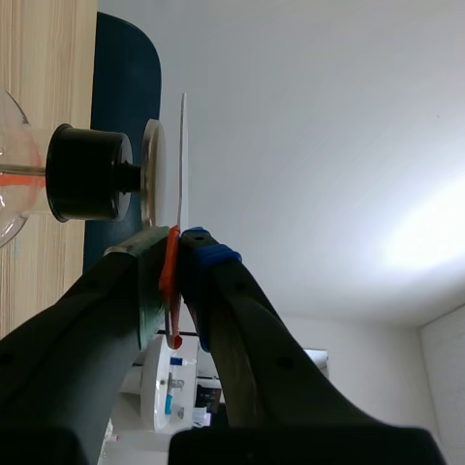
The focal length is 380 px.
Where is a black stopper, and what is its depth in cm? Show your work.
Location: (92, 178)
Edge pixels: (46, 172), (140, 172)
Size in the image = 140 - 46 = 94 px
True size ≈ 3.5 cm
Distance from the camera = focal length × true size / size in the image = 380 × 3.5 / 94 = 14.1 cm
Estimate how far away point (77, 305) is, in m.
0.08
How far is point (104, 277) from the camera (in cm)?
9.1
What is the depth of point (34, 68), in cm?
35.8
